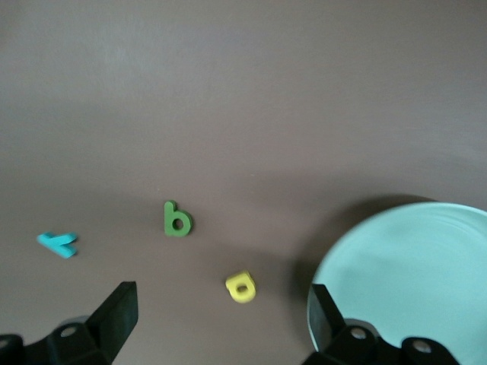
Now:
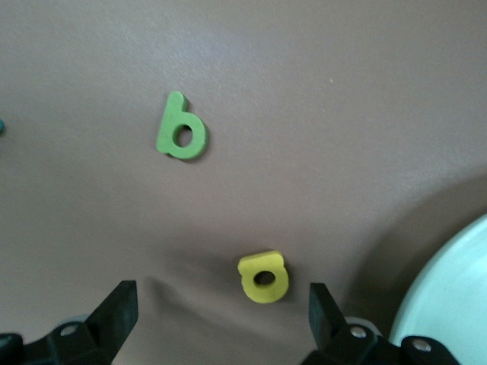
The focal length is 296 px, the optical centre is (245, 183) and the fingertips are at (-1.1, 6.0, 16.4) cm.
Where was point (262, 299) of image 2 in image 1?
[243, 300]
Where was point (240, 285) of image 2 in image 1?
[230, 294]
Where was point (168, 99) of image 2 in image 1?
[164, 206]
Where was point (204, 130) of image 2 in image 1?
[189, 219]
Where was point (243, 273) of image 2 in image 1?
[229, 288]
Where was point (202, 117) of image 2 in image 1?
[185, 210]
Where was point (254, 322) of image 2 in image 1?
[242, 313]
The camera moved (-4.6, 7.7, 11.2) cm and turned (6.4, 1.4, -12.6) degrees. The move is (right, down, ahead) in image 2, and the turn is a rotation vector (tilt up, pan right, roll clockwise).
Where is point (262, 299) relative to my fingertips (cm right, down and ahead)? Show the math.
Same point in image 1: (243, 300)
Lens distortion: small
With the camera's turn undone = (243, 300) rotated by (-6.4, -1.4, 12.6) degrees = (205, 336)
Disparity in x = 205 - 262 = -57 px
Pixels from centre = 205 - 245 = -40 px
Depth = (focal length * move right - pixels from centre * move ahead) / disparity = (296 * (-4.6) - (-40) * 11.2) / (-57) = (-1361.6 - (-448)) / (-57) = -913.6 / (-57) = 16.0 cm
Right of the camera = (x - centre x) * depth / focal length = (262 - 245) * 16.0 / 296 = 0.9 cm
Down from the camera = (y - centre y) * depth / focal length = (299 - 183) * 16.0 / 296 = 6.3 cm
Offset = (right, down, depth) - fingertips = (0.9, 6.3, 16.0) - (-1.1, 6.0, 16.4) = (2.0, 0.3, -0.4) cm
Between the fingers? maybe
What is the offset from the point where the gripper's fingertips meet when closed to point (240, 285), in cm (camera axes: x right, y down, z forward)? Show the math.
Same point in image 1: (230, 294)
Lens distortion: small
With the camera's turn undone = (230, 294) rotated by (-6.4, -1.4, 12.6) degrees = (193, 326)
Disparity in x = 193 - 240 = -47 px
Pixels from centre = 193 - 245 = -52 px
Depth = (focal length * move right - pixels from centre * move ahead) / disparity = (296 * (-4.6) - (-52) * 11.2) / (-47) = (-1361.6 - (-582.4)) / (-47) = -779.2 / (-47) = 16.6 cm
Right of the camera = (x - centre x) * depth / focal length = (240 - 245) * 16.6 / 296 = -0.3 cm
Down from the camera = (y - centre y) * depth / focal length = (285 - 183) * 16.6 / 296 = 5.7 cm
Offset = (right, down, depth) - fingertips = (-0.3, 5.7, 16.6) - (-1.1, 6.0, 16.4) = (0.8, -0.3, 0.2) cm
Between the fingers? yes
